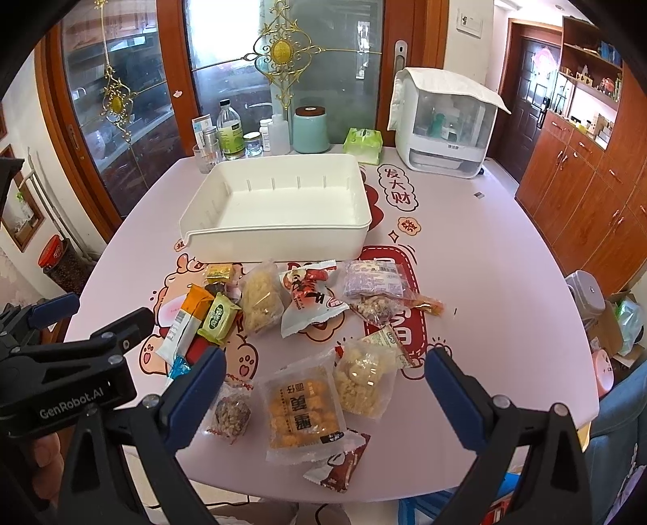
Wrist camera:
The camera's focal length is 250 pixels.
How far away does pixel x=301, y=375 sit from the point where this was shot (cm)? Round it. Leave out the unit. 27
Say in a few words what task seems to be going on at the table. sorting packaged snacks into a bin
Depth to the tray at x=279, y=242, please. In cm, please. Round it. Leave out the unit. 37
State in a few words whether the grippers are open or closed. both open
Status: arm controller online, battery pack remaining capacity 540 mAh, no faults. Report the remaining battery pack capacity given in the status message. 540 mAh
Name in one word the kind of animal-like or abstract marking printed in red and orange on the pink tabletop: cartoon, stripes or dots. cartoon
